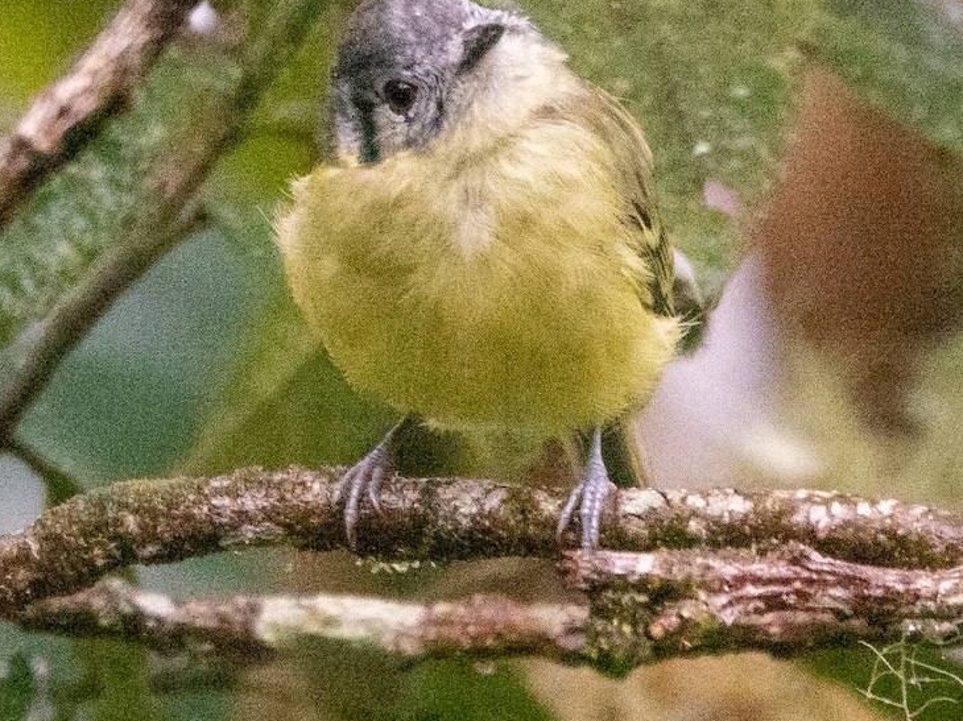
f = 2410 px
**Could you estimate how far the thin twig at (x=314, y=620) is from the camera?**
0.313 m or so.

